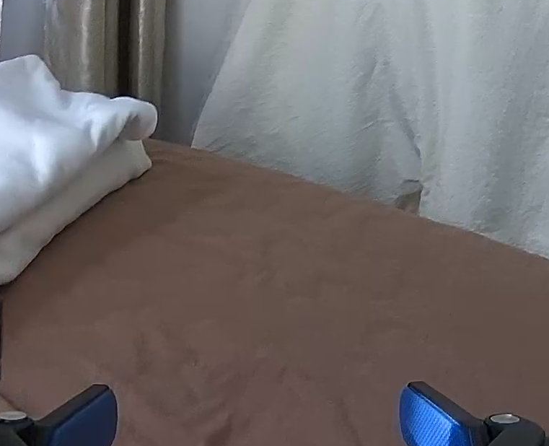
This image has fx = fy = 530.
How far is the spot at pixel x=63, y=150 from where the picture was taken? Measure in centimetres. I'd say 45.4 centimetres.
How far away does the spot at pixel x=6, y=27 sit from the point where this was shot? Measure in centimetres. I'd say 97.3 centimetres.
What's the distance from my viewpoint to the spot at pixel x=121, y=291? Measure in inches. 14.4 inches, roughly.
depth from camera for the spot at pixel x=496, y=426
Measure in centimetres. Maybe 8.9 centimetres.
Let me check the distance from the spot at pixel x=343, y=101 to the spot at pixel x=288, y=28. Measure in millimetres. Around 150 millimetres, point to point.
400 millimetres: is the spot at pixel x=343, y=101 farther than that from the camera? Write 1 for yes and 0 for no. 1
